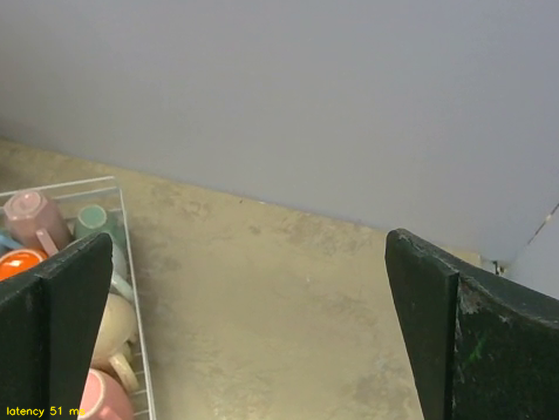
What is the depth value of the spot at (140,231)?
831 millimeters from the camera.
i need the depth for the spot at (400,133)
I'd estimate 715 millimeters.
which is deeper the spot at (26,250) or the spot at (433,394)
It would be the spot at (26,250).
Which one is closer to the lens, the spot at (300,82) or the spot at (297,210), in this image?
The spot at (300,82), by the look of it.
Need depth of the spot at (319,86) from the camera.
I'd estimate 688 millimeters.
